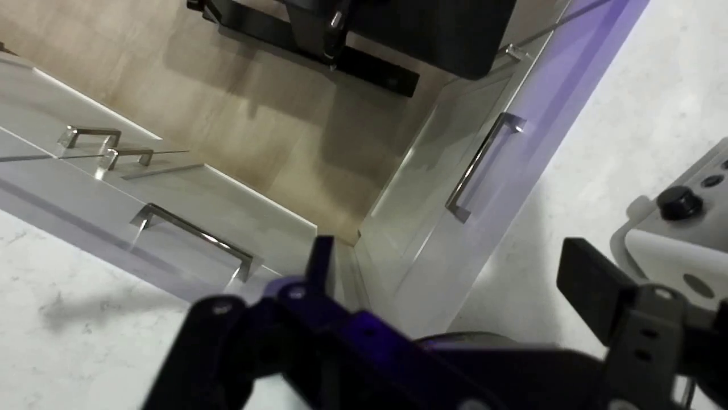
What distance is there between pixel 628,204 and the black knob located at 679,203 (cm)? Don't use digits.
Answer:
Six centimetres
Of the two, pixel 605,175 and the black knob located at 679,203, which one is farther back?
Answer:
Pixel 605,175
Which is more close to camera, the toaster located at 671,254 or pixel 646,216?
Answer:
The toaster located at 671,254
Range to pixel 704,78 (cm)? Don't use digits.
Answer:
Thirty-eight centimetres
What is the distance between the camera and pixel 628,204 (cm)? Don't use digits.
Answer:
Thirty-eight centimetres
